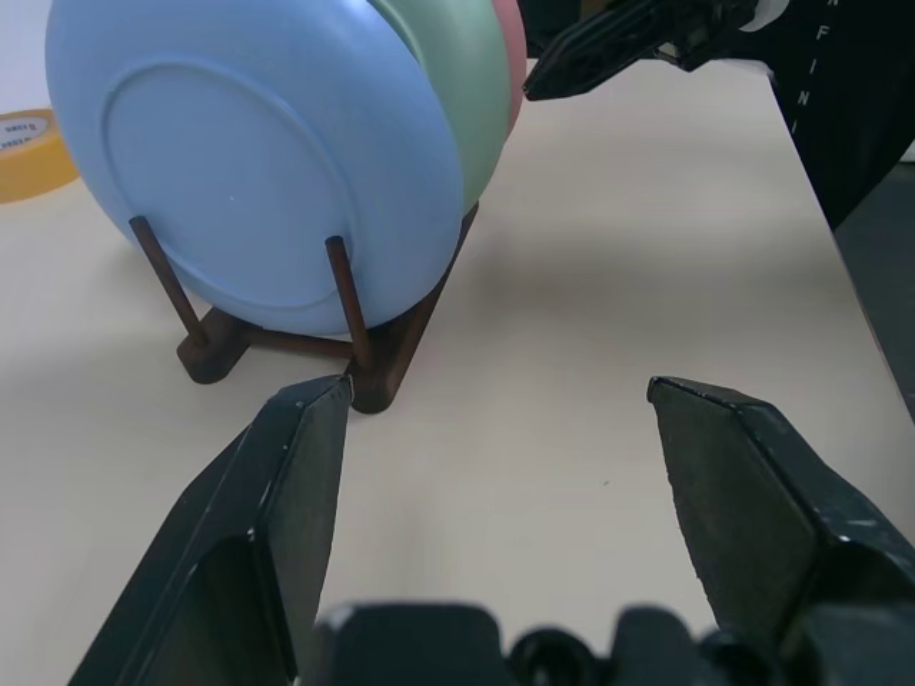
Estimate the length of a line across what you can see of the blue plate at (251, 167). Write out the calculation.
Physical size ~ 15.6 cm
Edges: (77, 167), (459, 167)
Apparent size = 459 - 77 = 382 px
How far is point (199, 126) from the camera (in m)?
0.200
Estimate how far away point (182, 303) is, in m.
0.268
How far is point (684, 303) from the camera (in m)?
0.308
